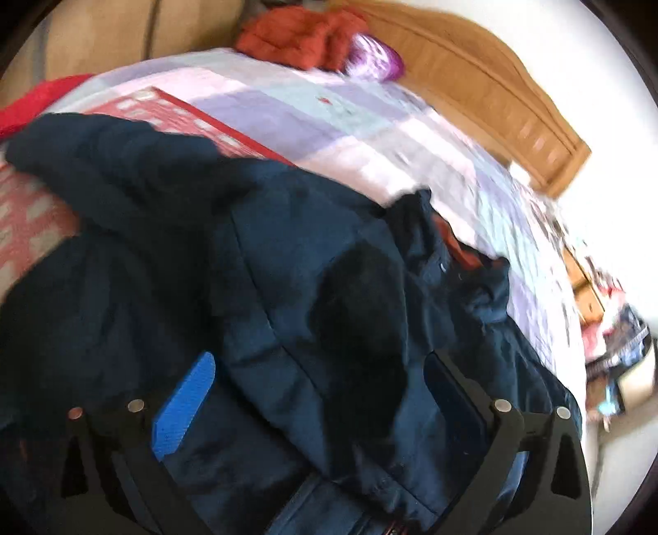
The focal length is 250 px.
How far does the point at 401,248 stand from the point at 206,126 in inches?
14.58

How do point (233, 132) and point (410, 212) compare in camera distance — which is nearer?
point (410, 212)

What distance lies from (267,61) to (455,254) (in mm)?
1020

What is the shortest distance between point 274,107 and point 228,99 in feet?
0.349

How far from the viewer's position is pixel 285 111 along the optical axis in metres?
0.455

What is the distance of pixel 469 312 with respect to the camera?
234mm

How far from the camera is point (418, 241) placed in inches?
9.99

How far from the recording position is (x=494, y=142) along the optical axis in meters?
1.114

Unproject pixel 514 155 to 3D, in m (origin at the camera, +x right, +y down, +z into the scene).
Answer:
(1.166, -0.743, 1.081)

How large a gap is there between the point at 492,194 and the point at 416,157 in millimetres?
334

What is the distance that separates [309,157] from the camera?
37.1 centimetres

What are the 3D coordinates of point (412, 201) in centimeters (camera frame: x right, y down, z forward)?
(10.7, -9.2, 28.1)

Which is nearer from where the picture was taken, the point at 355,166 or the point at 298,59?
the point at 355,166

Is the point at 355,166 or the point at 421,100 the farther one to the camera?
the point at 421,100

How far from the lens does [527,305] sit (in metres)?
0.381

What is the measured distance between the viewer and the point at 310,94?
0.579 metres

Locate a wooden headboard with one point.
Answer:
(485,82)

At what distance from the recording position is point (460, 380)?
0.079 metres
